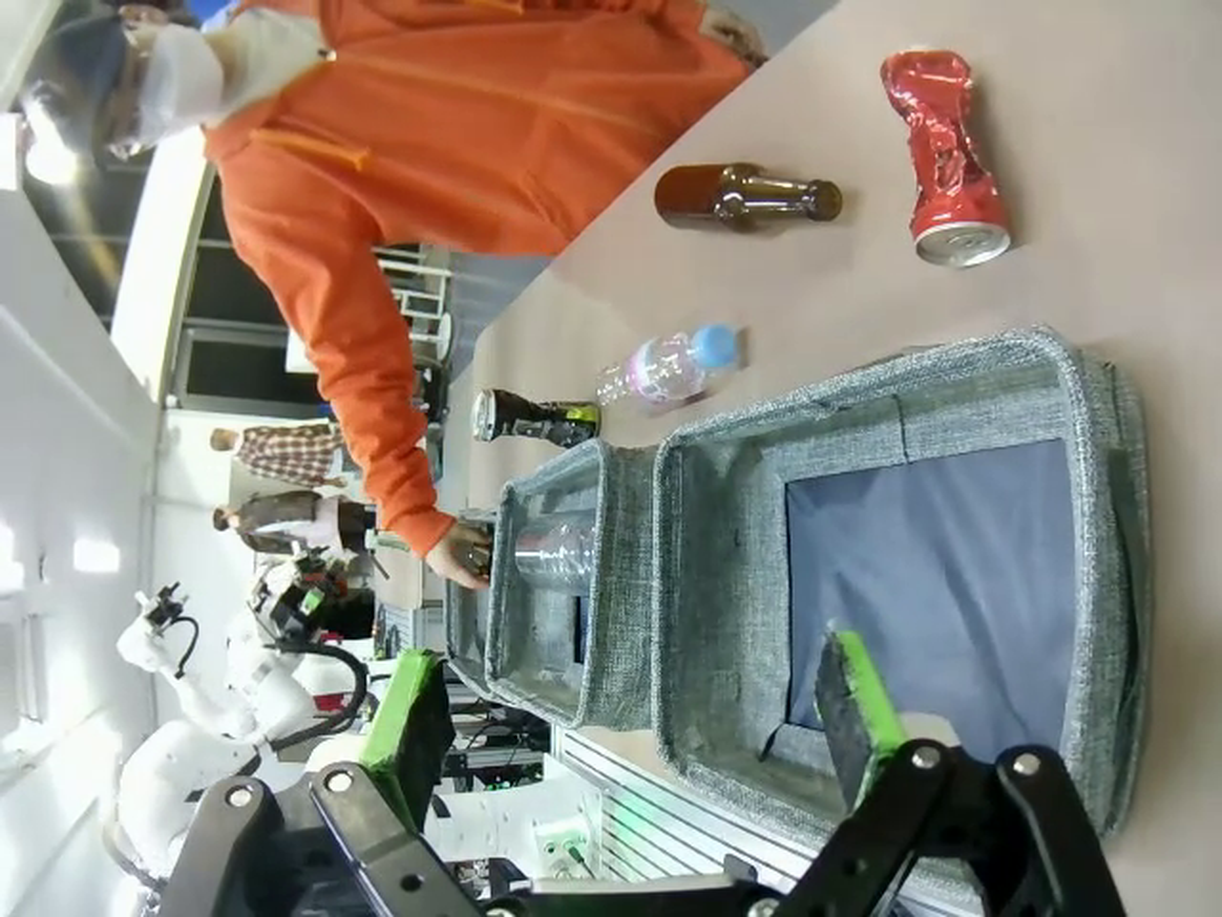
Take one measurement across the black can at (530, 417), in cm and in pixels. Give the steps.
True size ≈ 13.3 cm
Edge pixels: (474, 413), (600, 424)
Size in pixels = √((600 - 474)² + (424 - 413)²) = 126 px
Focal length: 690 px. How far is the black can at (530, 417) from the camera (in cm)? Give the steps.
Distance = focal length × true size / size in pixels = 690 × 13.3 / 126 = 72.8 cm
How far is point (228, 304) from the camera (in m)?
5.063
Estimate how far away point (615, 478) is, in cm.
49.7
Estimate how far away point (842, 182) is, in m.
0.419
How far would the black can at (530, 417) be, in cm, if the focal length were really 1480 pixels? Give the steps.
Distance = focal length × true size / size in pixels = 1480 × 13.3 / 126 = 156.2 cm
